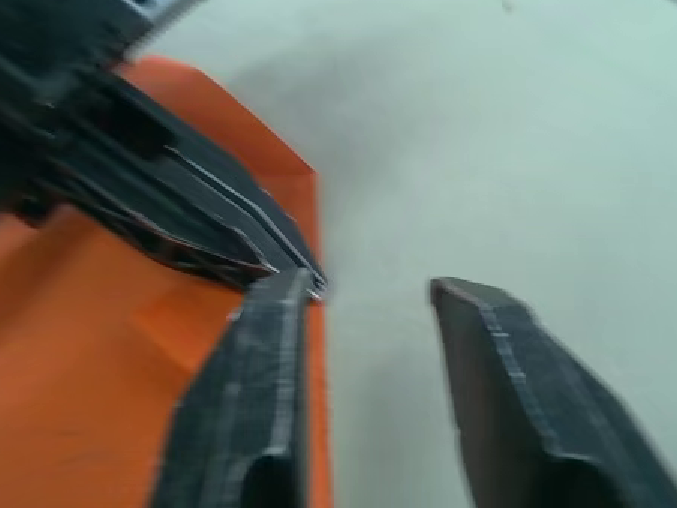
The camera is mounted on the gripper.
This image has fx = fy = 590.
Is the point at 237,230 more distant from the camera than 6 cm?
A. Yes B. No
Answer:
A.
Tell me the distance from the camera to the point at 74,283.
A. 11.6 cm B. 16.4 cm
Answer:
B.
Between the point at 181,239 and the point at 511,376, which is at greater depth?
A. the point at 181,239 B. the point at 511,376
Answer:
A.
